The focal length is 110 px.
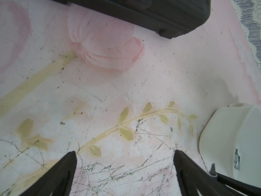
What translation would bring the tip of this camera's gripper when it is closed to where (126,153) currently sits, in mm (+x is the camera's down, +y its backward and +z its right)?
(31, -74, -1)

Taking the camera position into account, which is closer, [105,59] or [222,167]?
[105,59]

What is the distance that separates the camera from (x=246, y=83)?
0.390m

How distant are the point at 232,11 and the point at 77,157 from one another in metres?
0.508

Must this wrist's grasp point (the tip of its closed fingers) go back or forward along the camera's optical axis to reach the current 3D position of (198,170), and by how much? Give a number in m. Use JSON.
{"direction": "back", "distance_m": 0.023}

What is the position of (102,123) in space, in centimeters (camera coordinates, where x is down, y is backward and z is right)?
(3.2, -14.9, -3.9)

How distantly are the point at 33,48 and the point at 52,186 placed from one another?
121 millimetres

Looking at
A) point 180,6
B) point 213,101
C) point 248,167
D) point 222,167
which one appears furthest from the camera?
point 248,167

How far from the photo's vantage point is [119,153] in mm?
164

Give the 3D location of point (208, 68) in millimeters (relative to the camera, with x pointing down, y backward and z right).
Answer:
(-66, -274, 187)

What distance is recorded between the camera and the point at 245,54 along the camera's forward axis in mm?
378

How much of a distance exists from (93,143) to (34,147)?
61mm

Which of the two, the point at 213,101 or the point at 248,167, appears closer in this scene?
the point at 213,101

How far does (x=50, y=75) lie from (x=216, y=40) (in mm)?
373

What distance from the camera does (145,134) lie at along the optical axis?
18.7cm

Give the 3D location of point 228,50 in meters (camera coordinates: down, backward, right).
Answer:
(-0.126, -0.324, 0.278)

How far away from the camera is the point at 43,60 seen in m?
0.114

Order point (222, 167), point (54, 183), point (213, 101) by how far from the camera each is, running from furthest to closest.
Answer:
point (213, 101) → point (222, 167) → point (54, 183)

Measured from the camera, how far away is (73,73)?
0.425 feet

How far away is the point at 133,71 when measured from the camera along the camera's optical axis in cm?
17.1

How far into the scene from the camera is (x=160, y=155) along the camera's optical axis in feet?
0.675

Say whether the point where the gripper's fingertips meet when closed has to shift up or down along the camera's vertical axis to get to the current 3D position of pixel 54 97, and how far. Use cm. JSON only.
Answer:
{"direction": "up", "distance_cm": 4.9}

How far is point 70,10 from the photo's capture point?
4.91 inches

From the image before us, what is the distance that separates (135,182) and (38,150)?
0.145m

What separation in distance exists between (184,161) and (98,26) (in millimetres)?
167

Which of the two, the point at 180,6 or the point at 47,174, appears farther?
the point at 180,6

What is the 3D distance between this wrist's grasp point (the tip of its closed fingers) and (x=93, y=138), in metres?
0.065
